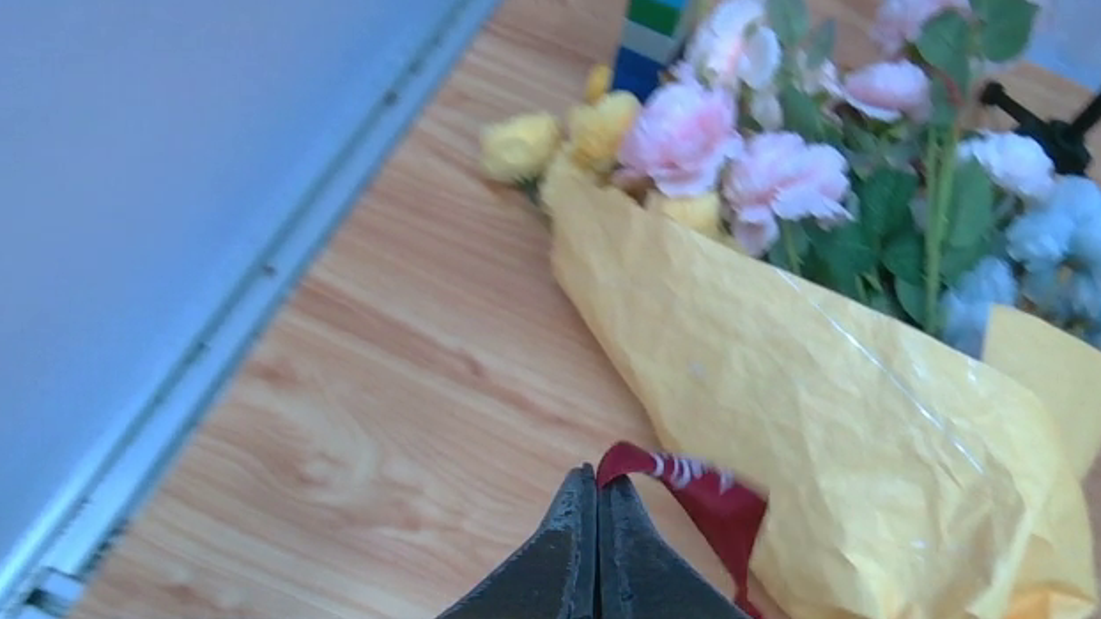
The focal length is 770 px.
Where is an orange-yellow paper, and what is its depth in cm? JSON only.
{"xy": [919, 464], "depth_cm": 31.3}
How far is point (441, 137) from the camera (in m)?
0.493
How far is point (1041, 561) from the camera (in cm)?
31.6
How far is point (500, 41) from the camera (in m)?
0.532
